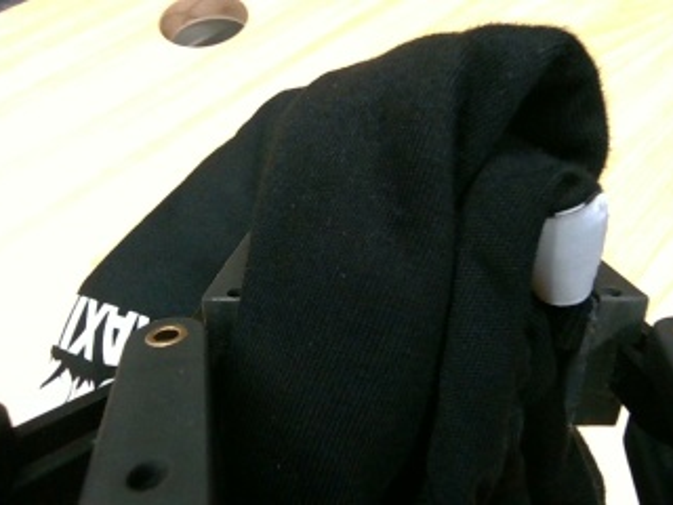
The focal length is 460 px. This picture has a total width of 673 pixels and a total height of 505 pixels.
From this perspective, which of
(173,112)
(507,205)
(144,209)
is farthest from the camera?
(173,112)

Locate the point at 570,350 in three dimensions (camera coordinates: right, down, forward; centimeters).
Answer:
(3.9, 1.6, 7.3)

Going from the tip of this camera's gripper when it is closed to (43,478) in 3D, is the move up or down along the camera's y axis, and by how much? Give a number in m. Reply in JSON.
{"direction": "down", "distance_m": 0.022}

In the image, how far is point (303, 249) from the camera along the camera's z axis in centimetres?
6.3

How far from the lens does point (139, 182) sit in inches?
8.26

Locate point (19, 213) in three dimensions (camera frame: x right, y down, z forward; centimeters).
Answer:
(-13.5, -1.7, 20.4)

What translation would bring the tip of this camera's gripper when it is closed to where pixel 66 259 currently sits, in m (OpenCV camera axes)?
(-0.127, -0.005, 0.080)

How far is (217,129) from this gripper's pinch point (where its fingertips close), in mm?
149

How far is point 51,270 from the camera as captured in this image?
0.623 feet

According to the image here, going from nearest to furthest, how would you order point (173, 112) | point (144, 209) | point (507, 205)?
1. point (507, 205)
2. point (144, 209)
3. point (173, 112)

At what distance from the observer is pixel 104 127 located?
22.7 centimetres

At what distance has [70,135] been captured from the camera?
225mm

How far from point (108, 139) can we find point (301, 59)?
10.4 cm

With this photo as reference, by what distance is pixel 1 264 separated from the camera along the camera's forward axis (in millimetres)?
193

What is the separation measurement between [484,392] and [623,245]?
15.9 cm

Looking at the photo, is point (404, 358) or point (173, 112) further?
point (173, 112)

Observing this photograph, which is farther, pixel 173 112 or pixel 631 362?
pixel 173 112

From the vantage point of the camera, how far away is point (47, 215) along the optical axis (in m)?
0.20

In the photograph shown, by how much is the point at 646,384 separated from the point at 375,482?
0.143 feet

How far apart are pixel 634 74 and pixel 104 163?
269mm

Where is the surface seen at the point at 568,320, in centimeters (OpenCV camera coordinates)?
(3.8, 1.1, 7.2)

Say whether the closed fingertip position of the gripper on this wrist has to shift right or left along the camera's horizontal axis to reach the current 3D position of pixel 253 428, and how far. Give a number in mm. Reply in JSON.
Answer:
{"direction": "left", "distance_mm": 29}

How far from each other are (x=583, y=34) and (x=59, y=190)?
280mm

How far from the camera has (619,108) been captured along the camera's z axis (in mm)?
218

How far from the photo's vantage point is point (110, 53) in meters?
0.25

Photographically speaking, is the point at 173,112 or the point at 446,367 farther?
the point at 173,112
